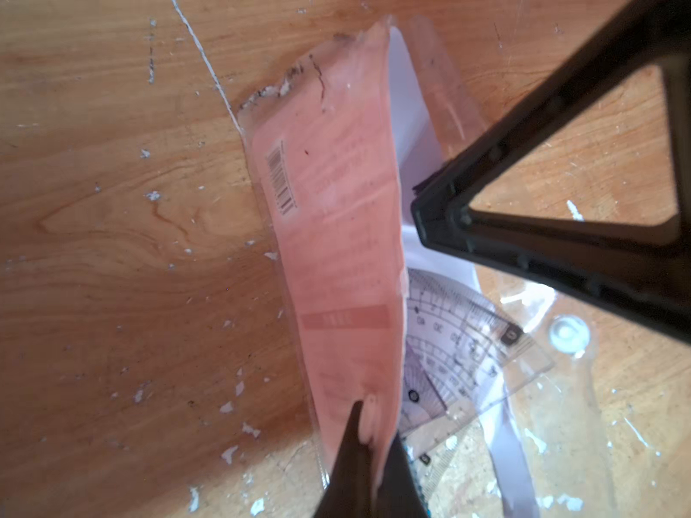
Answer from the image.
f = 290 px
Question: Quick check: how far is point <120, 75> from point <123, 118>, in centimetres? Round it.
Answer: 2 cm.

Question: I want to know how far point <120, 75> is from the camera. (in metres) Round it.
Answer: 0.14 m.

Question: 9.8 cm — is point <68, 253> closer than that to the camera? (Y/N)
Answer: N.

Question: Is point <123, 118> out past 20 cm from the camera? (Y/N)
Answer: N.

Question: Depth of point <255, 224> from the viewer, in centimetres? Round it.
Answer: 14 cm.

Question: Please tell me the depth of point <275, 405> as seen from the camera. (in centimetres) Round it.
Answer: 13 cm.

